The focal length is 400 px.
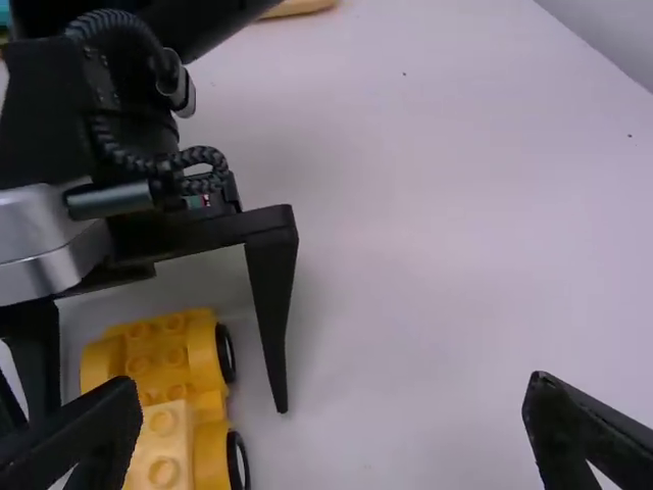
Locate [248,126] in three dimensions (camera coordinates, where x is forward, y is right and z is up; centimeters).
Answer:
(29.7, -5.9, 9.2)

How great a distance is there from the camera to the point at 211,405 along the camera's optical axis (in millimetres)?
163

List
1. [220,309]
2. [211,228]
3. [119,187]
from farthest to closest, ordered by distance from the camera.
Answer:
[220,309], [211,228], [119,187]

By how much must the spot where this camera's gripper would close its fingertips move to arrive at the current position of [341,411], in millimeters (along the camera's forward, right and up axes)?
(88, 5, -39)

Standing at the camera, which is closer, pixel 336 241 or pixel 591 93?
pixel 336 241

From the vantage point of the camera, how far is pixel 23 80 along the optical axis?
3.55 inches

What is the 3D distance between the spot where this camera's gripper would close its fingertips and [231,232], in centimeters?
7.6

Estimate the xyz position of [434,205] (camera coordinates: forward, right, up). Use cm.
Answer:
(25.3, 6.7, 2.8)

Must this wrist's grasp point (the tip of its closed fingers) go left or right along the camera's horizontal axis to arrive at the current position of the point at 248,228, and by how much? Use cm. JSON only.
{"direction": "left", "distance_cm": 3.0}

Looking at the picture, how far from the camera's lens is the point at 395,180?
26.5cm

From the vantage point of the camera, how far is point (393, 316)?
21.0 cm

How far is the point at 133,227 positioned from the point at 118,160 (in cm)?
4.3

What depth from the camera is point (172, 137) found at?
173 mm

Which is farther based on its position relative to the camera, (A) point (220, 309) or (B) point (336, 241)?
(B) point (336, 241)

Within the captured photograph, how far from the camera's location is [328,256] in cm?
23.1

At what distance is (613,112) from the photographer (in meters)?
0.31

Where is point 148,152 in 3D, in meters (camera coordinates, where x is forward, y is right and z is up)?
(0.148, -0.067, 0.036)

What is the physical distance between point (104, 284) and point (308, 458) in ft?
0.37

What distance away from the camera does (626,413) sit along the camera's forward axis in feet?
0.60

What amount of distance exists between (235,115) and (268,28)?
0.13 m

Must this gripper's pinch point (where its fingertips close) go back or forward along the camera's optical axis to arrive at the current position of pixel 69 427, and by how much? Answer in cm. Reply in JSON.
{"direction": "back", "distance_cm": 2.4}

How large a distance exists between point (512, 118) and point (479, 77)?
0.06 meters

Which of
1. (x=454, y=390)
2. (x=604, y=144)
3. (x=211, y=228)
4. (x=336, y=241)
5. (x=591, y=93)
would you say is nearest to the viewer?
(x=211, y=228)

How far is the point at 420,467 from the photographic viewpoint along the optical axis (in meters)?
0.17

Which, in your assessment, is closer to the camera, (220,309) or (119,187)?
(119,187)

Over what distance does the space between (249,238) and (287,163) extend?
0.450 feet

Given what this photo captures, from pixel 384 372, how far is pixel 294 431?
5.0cm
